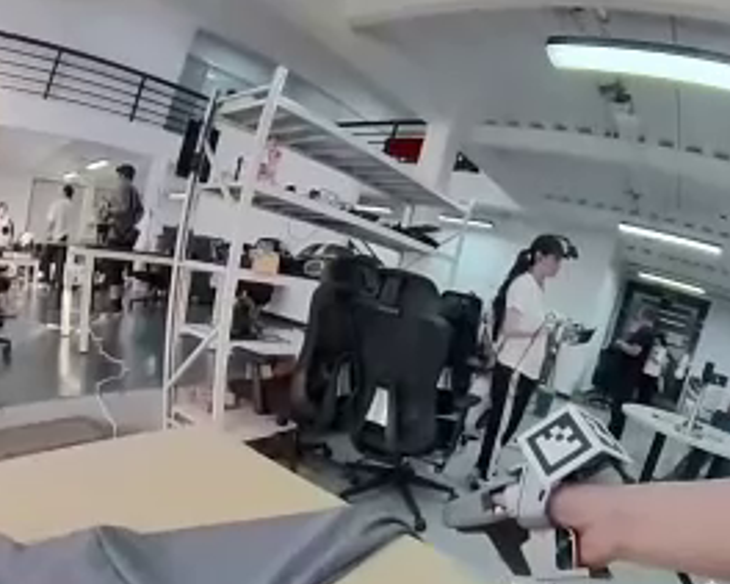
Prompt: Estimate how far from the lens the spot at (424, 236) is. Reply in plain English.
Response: Approximately 339 centimeters.

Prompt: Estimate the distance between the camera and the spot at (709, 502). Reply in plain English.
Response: 21 centimeters.

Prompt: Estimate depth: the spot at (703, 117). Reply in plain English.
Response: I'd estimate 244 centimeters.

